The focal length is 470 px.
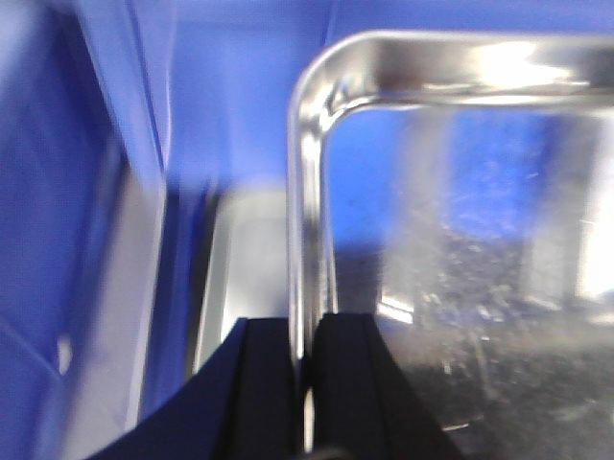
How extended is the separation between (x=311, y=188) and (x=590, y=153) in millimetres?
121

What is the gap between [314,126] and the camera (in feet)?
0.595

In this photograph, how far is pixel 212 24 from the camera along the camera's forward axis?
0.780 ft

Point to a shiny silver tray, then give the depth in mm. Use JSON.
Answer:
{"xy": [461, 241], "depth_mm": 187}

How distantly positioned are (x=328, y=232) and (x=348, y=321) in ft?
0.260

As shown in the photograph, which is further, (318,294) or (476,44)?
(476,44)

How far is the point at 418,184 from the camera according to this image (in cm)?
19.0

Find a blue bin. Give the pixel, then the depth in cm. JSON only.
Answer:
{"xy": [239, 105], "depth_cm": 28.5}

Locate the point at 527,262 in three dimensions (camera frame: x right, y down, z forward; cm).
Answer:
(9.2, 2.1, 18.9)

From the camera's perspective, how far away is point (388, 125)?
187 mm

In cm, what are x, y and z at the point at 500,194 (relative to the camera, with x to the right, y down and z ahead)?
(8.3, -0.6, 19.3)

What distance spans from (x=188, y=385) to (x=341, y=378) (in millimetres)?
28

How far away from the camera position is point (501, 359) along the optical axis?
6.71 inches

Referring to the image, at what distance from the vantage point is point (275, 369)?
94 millimetres

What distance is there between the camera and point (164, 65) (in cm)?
25.2

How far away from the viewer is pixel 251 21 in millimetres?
238

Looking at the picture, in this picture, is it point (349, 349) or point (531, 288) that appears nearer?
point (349, 349)

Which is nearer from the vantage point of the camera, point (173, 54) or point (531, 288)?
point (531, 288)

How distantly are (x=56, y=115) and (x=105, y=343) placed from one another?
14.8cm
